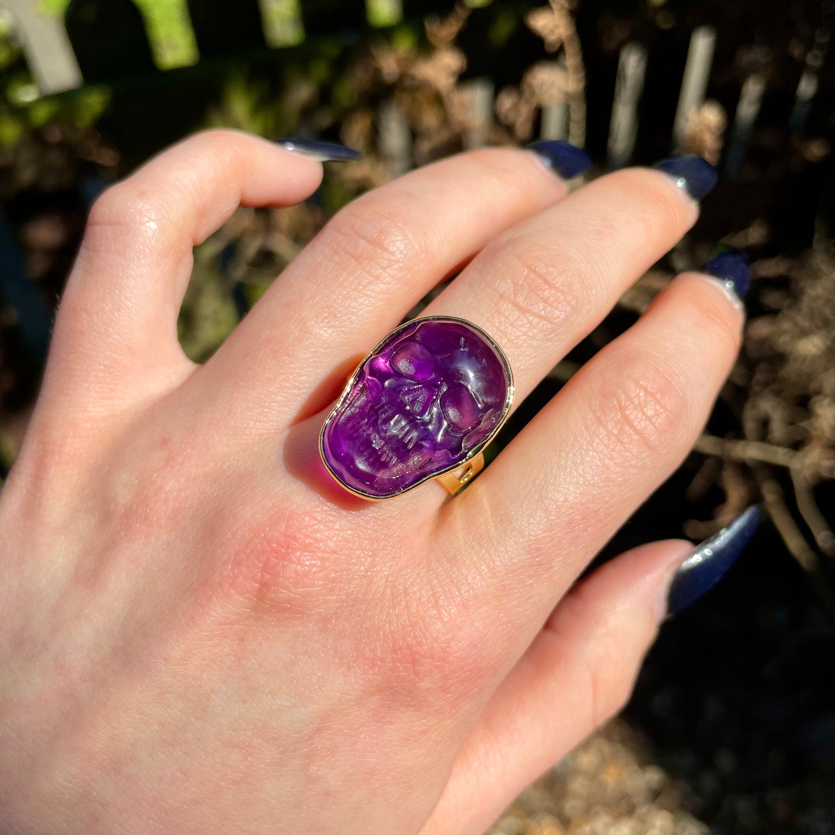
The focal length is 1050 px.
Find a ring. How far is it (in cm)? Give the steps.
Location: (418, 410)
Edges: (337, 480), (494, 341)
Span in the image = sqrt((494 - 337)**2 + (480 - 341)**2) = 210 px
Actual span ~ 2.8 cm
Depth = focal length * actual span / span in the image = 1050 * 2.8 / 210 = 14.0 cm
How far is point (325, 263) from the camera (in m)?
0.16
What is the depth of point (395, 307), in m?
0.16
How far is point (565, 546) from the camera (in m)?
0.15
